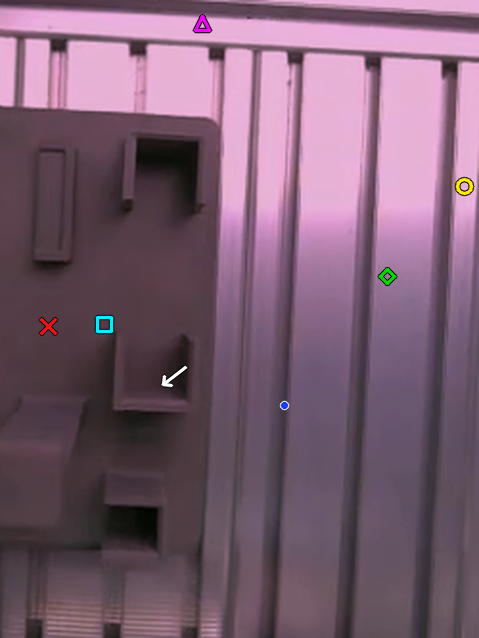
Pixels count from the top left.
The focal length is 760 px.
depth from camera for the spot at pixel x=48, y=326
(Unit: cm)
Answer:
36.9 cm.
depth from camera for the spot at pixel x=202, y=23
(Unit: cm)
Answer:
37.9 cm.
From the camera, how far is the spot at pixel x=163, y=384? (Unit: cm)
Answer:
37.8 cm.
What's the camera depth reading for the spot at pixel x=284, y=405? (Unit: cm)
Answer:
39.6 cm.
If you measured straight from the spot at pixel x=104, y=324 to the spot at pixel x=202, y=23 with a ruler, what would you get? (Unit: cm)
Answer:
15.9 cm.
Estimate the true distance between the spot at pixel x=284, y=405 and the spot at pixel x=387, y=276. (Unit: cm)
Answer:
8.4 cm.
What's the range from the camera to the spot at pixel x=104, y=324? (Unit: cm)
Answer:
37.3 cm.
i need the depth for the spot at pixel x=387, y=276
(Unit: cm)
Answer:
40.0 cm.
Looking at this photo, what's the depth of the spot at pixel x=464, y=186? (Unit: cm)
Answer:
40.4 cm.
